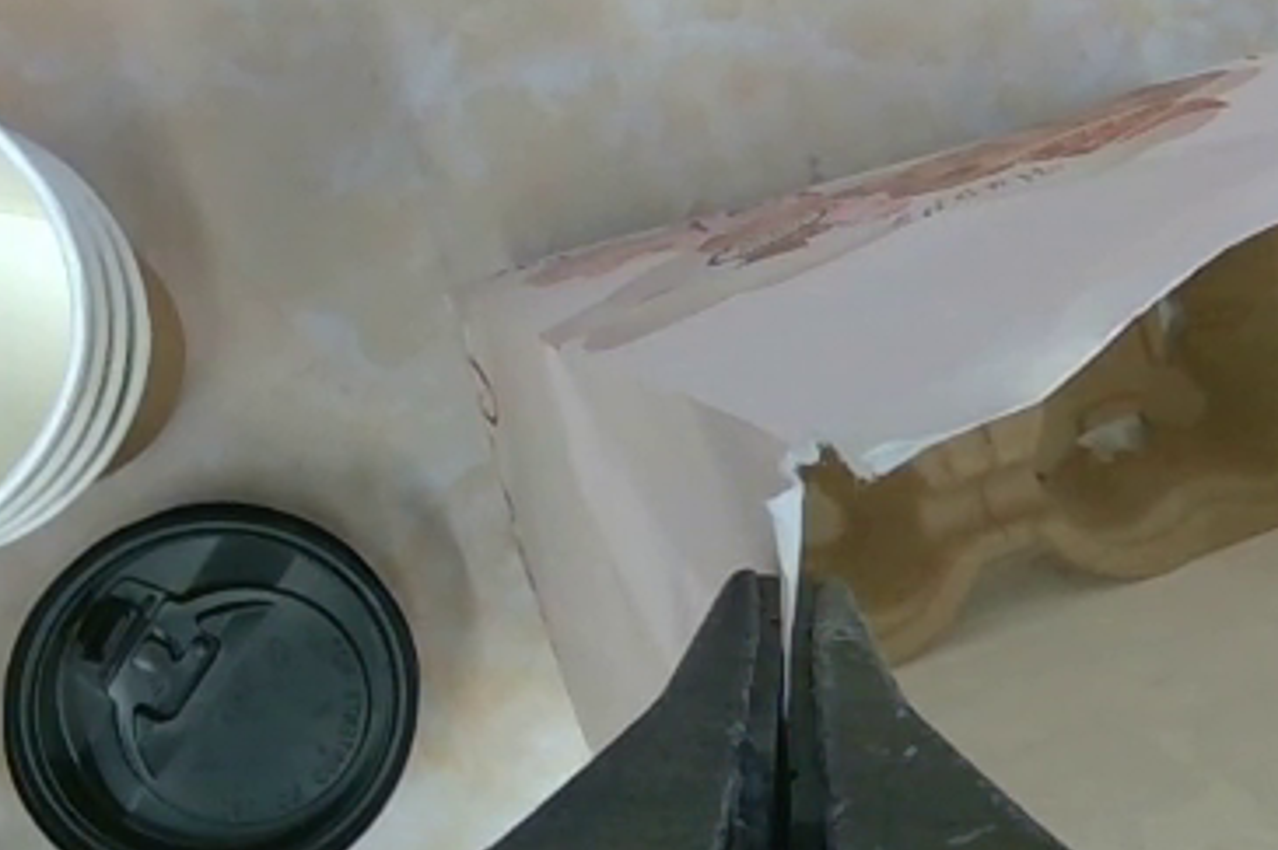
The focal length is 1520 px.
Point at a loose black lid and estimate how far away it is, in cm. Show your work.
Pixel: (211, 687)
Edge pixels: (5, 687), (414, 687)
Span in pixels = 414 - 5 = 409 px
Actual span ≈ 9.2 cm
Distance from the camera = focal length × actual span / span in pixels = 1520 × 9.2 / 409 = 34.2 cm
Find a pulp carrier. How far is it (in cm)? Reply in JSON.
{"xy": [1136, 435], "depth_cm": 39.7}
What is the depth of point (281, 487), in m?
0.389
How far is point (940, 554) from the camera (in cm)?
38.6
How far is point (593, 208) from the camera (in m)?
0.401
